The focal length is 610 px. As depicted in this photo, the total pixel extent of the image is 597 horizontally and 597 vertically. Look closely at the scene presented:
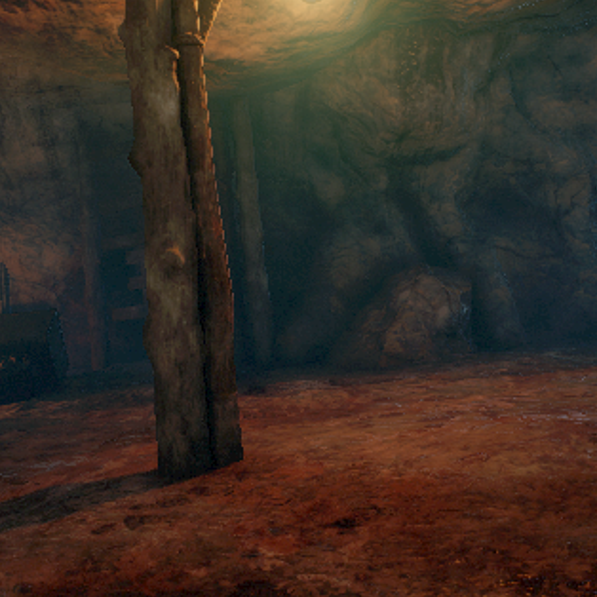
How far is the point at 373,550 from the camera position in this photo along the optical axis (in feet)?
8.50

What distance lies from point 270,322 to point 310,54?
4122 mm

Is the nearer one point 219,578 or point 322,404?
point 219,578

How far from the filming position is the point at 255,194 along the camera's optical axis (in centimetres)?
975

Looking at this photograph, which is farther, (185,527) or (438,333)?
(438,333)

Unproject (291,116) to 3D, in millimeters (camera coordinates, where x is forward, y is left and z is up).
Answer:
(10324, 149, 3181)

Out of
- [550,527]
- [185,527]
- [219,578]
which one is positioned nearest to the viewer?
[219,578]

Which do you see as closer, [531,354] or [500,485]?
[500,485]

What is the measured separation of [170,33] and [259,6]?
3.47m

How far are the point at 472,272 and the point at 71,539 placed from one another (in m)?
8.21

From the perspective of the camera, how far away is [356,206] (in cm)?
1104

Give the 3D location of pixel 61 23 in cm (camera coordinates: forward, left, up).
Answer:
(639, 268, 311)

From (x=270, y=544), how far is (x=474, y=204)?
30.8 ft

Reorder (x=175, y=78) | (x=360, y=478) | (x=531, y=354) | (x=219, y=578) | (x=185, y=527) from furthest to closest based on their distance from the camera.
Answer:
(x=531, y=354) → (x=175, y=78) → (x=360, y=478) → (x=185, y=527) → (x=219, y=578)

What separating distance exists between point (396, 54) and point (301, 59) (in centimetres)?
155

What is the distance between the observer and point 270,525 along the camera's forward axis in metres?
2.94

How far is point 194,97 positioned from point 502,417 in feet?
10.2

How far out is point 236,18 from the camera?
7.11 m

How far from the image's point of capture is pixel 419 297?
8.85 meters

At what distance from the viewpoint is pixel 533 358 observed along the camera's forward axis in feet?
24.7

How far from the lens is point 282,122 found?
10410 millimetres

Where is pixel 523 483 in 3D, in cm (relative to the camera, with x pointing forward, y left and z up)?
(307, -104, -85)

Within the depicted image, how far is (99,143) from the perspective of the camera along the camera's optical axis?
454 inches
